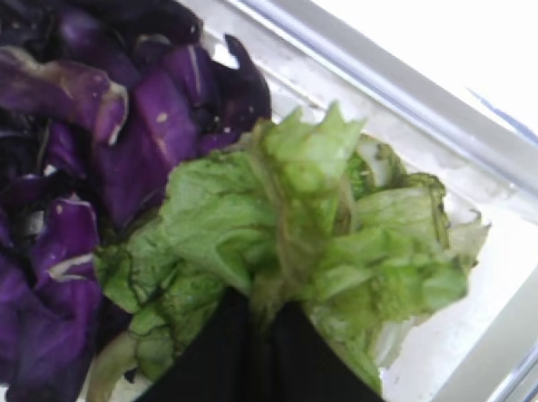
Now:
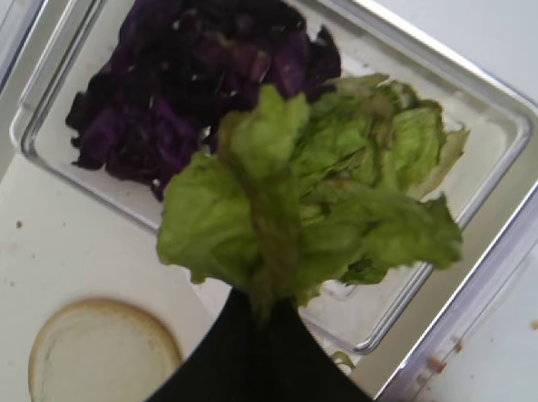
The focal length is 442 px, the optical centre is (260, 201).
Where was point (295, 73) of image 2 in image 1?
[179, 127]
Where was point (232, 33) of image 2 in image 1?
[51, 51]
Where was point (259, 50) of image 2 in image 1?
[111, 81]
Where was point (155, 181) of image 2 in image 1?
out of view
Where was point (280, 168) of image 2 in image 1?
moved
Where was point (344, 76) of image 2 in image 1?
[276, 125]
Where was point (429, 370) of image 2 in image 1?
out of view
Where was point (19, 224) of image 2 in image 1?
out of view
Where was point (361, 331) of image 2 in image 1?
out of view
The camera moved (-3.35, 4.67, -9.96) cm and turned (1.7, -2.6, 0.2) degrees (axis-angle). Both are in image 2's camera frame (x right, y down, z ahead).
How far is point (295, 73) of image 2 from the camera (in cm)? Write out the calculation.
Match in image 1: (179, 127)
Lens distortion: small
Without the rotation = (179, 127) rotated by (-1.7, 2.6, -0.2) degrees = (200, 141)
Shift in x = 200 - 295 = -95 px
Pixels from centre = 200 - 260 = -60 px
Depth = (focal length * move right - pixels from centre * move ahead) / shift = (442 * (-3.35) - (-60) * (-9.96)) / (-95) = (-1480.7 - 597.6) / (-95) = -2078.3 / (-95) = 21.9 cm
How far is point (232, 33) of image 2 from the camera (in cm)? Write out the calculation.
Match in image 1: (51, 51)
Lens distortion: small
Without the rotation = (51, 51) rotated by (-1.7, 2.6, -0.2) degrees = (76, 69)
Shift in x = 76 - 232 = -156 px
Pixels from centre = 76 - 260 = -184 px
Depth = (focal length * move right - pixels from centre * move ahead) / shift = (442 * (-3.35) - (-184) * (-9.96)) / (-156) = (-1480.7 - 1832.64) / (-156) = -3313.34 / (-156) = 21.2 cm
